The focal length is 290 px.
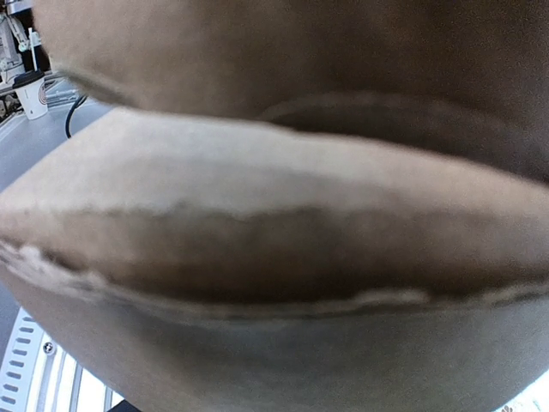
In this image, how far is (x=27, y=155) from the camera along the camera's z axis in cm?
39.6

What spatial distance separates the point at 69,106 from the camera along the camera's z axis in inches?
22.65

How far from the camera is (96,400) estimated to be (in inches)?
5.88

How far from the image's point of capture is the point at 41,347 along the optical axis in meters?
0.168
